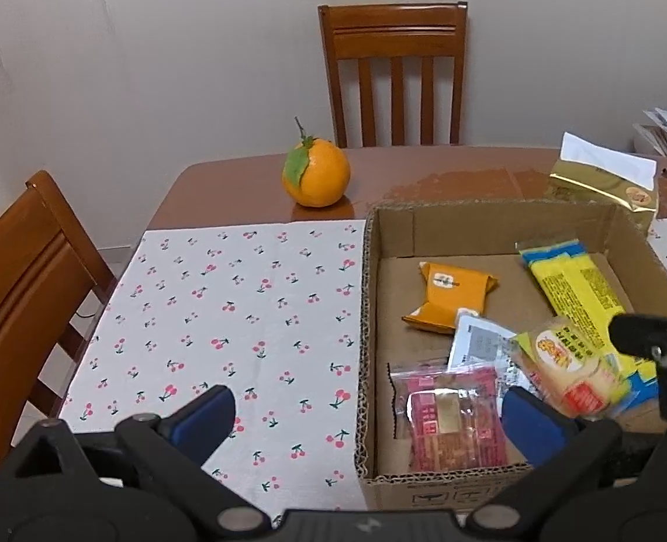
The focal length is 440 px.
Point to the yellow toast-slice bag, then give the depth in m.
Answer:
(567, 368), 0.265 m

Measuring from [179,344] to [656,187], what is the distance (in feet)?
1.800

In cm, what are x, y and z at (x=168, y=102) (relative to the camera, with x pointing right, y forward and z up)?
(-53.1, 124.0, 53.5)

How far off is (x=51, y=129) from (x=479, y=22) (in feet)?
4.842

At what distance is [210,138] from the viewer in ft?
4.346

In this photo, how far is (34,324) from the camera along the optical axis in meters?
0.408

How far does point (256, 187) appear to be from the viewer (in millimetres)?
575

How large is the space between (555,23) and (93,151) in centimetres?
156.8

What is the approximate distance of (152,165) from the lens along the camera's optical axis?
1403mm

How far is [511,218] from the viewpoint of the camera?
0.385 m

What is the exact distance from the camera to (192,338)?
15.50 inches

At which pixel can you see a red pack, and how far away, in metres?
(453, 424), 0.251 metres

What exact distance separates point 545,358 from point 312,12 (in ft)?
3.636

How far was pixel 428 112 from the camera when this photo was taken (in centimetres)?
113.0

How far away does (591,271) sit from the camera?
34.9 cm

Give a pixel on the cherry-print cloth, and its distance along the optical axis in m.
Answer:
[234,321], 0.402 m

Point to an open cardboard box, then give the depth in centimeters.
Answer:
(491, 225), 39.1 centimeters

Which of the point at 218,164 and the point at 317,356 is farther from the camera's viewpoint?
the point at 218,164

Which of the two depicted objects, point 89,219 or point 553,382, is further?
point 89,219

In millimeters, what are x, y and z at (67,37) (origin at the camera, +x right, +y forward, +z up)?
(-872, 1061, 756)

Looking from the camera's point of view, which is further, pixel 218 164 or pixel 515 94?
pixel 515 94
